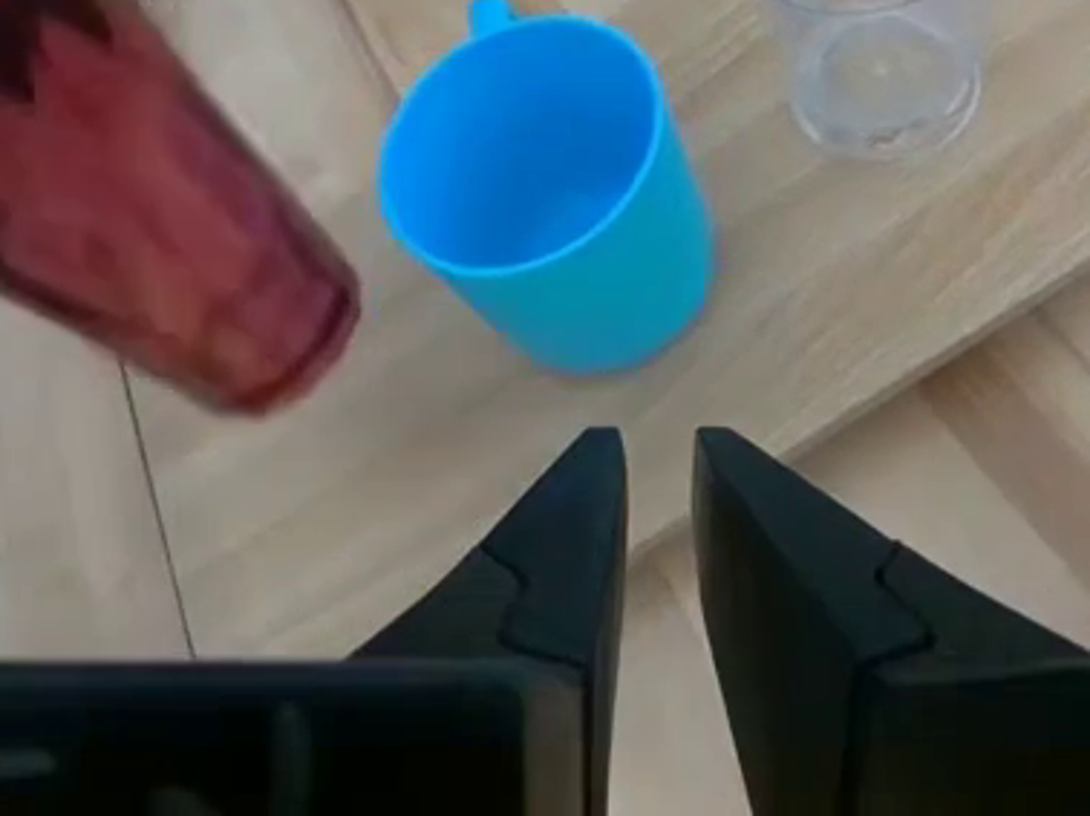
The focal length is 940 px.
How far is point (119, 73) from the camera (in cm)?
22.4
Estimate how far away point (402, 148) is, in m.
0.282
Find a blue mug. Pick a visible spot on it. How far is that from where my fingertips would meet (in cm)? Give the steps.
Where the fingertips would meet: at (678, 465), depth: about 10.9 cm
Blue mug: at (534, 180), depth: about 33.6 cm
Forward = object depth - fingertip depth = 33.6 - 10.9 = 22.7 cm
Right of the fingertips: about -2.9 cm
Down from the fingertips: about -6.3 cm
Straight-line distance = sqrt(forward^2 + right^2 + down^2) = sqrt(22.7^2 + (-2.9)^2 + (-6.3)^2) = 23.7 cm
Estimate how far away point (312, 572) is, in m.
0.333
